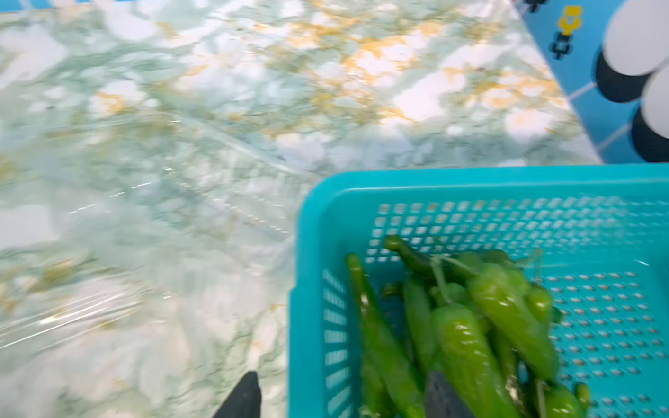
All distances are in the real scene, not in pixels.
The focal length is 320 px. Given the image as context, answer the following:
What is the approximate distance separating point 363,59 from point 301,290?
289 mm

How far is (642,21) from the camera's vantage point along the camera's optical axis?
332 mm

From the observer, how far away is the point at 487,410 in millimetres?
162

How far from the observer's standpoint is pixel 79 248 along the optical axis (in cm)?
25.7

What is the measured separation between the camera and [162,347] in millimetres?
237

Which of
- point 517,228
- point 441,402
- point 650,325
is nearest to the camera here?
point 441,402

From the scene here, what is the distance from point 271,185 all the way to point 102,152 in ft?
0.518

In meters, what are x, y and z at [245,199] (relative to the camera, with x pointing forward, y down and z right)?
(0.287, -0.008, -0.080)

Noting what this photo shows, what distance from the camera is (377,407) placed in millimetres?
175

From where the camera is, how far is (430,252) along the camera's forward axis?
0.241 m

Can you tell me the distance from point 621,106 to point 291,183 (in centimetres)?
37.9

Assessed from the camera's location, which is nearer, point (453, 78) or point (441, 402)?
point (441, 402)

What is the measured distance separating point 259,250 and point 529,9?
493mm

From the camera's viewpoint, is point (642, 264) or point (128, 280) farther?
point (642, 264)

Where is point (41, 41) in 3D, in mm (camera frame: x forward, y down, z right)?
(329, -163, -307)

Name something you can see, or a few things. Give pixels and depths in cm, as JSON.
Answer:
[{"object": "basket", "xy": [549, 185], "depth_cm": 19.5}]

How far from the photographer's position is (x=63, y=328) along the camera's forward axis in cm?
23.5

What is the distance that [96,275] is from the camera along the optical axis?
0.821 ft
